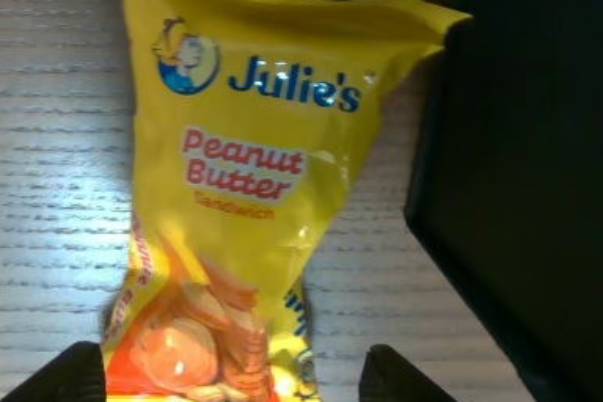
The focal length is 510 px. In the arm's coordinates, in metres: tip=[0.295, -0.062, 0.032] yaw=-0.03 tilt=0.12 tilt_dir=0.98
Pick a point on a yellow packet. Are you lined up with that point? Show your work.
Yellow packet: at (267, 68)
Going straight down, the gripper lands at: (219, 326)
Gap right in the picture ≈ 0.008 m
Gap up in the picture ≈ 0.053 m
Picture right, in the arm's axes = (cos(yaw), sin(yaw)) = (cos(-0.03), sin(-0.03)) = (1.000, -0.030)
Picture up, in the arm's axes = (-sin(yaw), cos(yaw)) = (0.030, 1.000)
Move = gap right × picture right + gap up × picture up = 0.008 × (1.000, -0.030) + 0.053 × (0.030, 1.000) = (0.010, 0.053) m
Goal = tip + move = (0.295, -0.062) + (0.010, 0.053) = (0.305, -0.009) m
Distance to move = √(0.010² + 0.053²) = 0.054 m
Lined up (within 0.02 m)? 0.054 ≥ 0.02, so no
